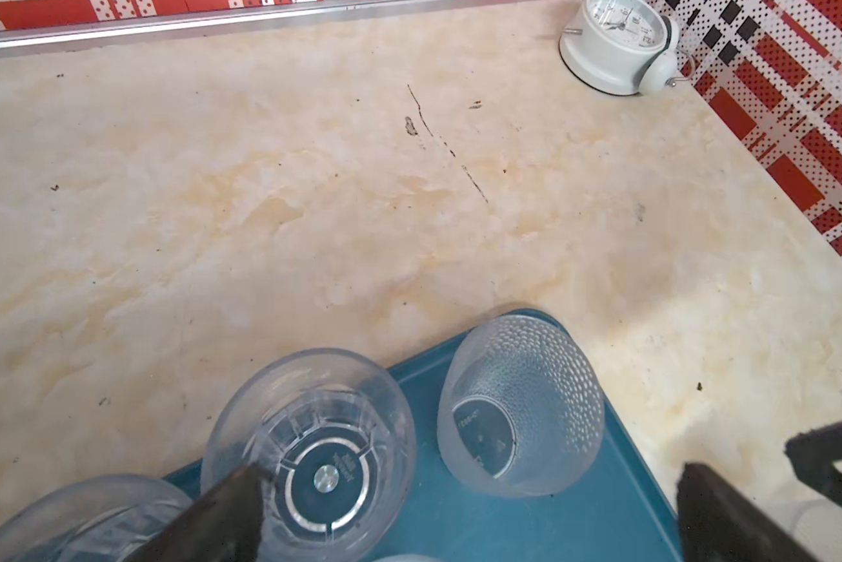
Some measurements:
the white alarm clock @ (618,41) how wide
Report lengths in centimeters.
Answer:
approximately 12.4 cm
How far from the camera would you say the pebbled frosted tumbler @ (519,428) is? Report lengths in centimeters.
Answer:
approximately 28.9 cm
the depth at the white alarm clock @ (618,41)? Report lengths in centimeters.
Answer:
approximately 46.8 cm
